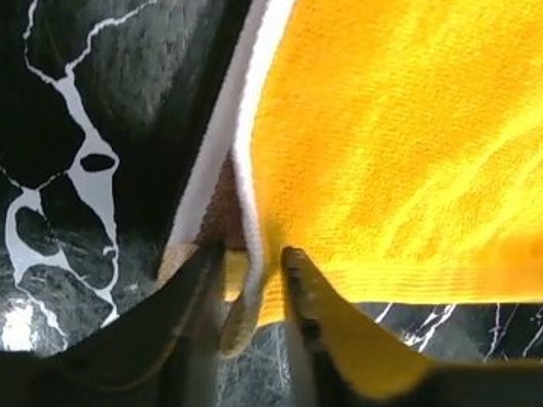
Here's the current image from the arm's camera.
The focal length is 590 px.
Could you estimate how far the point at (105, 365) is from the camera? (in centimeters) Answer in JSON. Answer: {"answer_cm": 7.4}
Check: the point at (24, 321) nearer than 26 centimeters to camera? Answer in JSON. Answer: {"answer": true}
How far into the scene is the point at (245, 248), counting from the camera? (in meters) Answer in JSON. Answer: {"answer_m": 0.152}
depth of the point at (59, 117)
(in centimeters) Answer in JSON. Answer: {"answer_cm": 11.4}
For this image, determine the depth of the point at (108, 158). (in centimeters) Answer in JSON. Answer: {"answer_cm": 12.4}
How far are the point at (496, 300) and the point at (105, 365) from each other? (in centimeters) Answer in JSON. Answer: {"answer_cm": 19.0}
